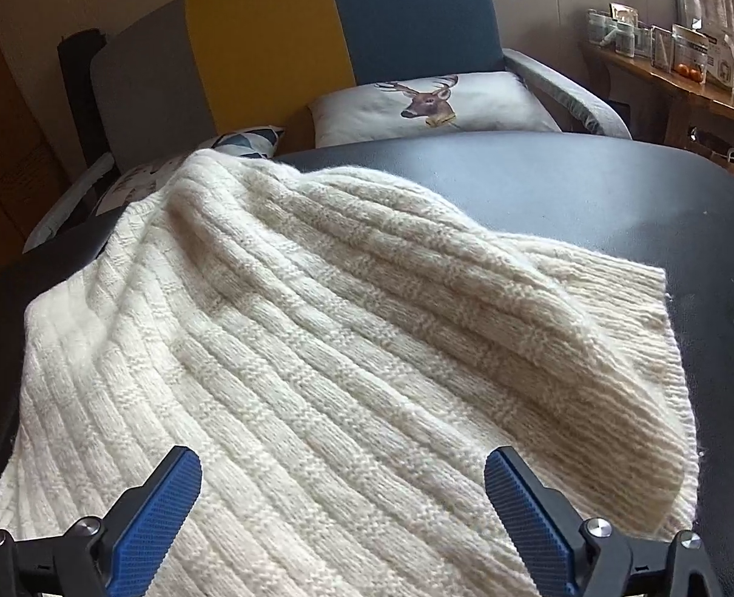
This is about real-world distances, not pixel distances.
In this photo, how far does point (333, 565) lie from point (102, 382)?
0.545 ft

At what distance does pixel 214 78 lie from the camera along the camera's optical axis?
762 mm

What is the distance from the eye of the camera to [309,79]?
2.544ft

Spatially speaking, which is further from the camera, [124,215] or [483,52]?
[483,52]

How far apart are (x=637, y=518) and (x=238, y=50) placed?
3.353 feet

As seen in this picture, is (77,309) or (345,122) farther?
(345,122)

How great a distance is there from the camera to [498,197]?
29.2 centimetres

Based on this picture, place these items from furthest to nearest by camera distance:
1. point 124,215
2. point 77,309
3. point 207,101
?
point 207,101
point 124,215
point 77,309

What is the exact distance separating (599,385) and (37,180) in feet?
5.697

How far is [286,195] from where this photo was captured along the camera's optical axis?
0.277m

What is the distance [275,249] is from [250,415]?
0.118 m

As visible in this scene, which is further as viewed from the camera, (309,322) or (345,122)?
(345,122)

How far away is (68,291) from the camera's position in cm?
27.1

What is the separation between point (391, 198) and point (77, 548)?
0.238m

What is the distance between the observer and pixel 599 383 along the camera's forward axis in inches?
5.24

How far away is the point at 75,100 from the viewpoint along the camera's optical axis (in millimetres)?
784

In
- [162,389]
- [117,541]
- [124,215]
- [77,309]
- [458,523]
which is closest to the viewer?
[117,541]

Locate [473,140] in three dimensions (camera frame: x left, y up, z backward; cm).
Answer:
(-11.9, 17.7, -37.8)

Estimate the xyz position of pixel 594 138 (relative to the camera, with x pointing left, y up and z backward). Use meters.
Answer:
(-0.282, 0.204, -0.369)

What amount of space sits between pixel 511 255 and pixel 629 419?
3.91 inches

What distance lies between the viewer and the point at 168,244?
0.955ft

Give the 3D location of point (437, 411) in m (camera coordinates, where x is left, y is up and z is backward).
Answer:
(-0.033, -0.052, -0.165)

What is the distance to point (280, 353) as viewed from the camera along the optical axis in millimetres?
199
